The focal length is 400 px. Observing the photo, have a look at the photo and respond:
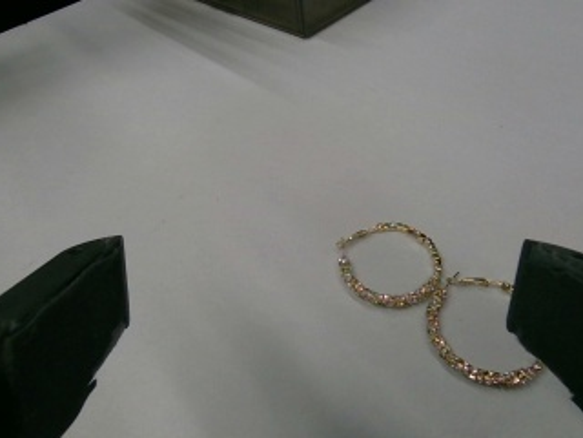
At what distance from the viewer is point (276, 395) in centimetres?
14.6

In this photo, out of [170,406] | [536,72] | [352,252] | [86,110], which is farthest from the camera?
[86,110]

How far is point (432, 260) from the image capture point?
171mm

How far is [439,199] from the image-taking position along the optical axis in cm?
19.1

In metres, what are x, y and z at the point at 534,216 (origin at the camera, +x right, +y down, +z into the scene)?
(0.106, -0.001, 0.176)

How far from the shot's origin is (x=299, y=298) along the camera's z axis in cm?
17.0

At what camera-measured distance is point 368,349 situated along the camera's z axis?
152 millimetres

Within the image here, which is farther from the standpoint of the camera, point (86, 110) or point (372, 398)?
point (86, 110)

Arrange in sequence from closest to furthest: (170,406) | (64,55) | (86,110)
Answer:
(170,406) < (86,110) < (64,55)

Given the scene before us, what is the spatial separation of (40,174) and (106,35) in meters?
0.21

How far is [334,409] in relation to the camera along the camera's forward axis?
0.459ft

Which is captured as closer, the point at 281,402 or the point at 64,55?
the point at 281,402

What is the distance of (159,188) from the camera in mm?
232

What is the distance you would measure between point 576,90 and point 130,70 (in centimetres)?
32.4

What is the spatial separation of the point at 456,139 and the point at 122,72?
0.28 m

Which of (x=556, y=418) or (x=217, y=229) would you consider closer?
(x=556, y=418)

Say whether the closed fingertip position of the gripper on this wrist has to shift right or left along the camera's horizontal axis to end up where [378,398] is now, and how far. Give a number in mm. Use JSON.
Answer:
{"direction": "right", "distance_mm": 26}

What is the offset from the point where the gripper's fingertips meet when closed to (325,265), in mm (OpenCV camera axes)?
(11, 14, 66)

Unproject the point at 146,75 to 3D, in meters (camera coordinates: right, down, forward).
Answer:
(-0.121, -0.120, 0.326)

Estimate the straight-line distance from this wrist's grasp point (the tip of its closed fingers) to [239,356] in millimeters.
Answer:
71

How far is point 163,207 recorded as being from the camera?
8.72 inches

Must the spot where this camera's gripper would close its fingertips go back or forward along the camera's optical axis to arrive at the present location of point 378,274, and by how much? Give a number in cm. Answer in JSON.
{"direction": "forward", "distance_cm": 5.8}

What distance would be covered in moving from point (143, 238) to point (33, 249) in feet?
0.22

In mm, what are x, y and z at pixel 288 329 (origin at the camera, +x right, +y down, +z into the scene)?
(-1, 45, 162)

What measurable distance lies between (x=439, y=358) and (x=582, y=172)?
11.5 centimetres

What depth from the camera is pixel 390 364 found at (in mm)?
147

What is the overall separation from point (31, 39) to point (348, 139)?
0.41 metres
